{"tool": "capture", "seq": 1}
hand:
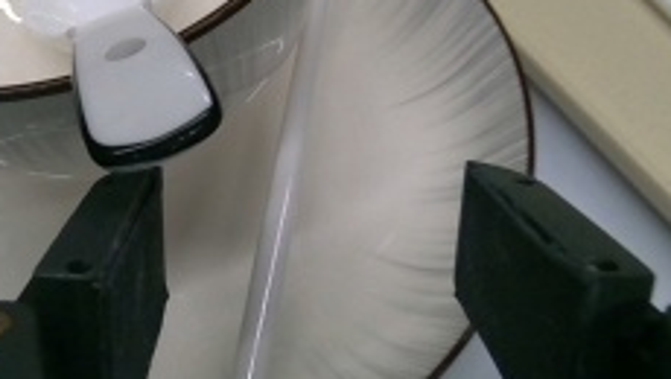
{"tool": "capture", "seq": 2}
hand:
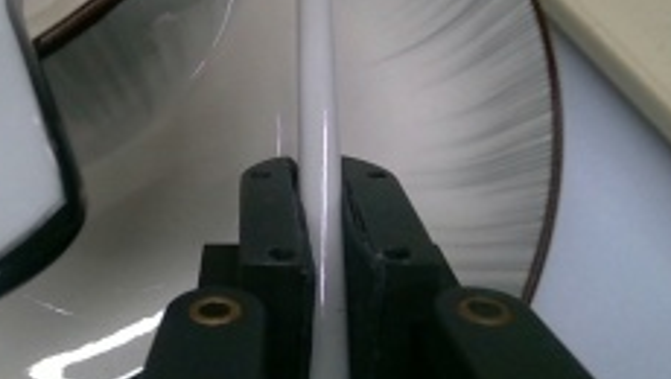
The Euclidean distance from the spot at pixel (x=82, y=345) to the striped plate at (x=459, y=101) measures 3.5 inches.
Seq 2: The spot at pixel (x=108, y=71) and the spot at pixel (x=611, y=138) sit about 4.3 inches from each other.
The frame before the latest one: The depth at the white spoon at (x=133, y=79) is 3.1 inches.
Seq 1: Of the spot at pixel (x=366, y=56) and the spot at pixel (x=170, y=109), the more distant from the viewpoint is the spot at pixel (x=366, y=56).
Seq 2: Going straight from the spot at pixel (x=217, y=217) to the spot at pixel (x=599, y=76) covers 3.5 inches.
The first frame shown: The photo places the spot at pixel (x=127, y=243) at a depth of 2.9 inches.
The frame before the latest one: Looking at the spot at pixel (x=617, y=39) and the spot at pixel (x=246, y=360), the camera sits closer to the spot at pixel (x=246, y=360).
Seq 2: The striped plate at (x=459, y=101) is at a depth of 5.1 inches.
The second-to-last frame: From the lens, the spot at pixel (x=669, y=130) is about 7.1 inches away.
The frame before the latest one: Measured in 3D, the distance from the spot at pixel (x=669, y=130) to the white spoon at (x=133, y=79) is 6.0 inches.
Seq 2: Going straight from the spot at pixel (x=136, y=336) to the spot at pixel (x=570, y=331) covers 3.3 inches.
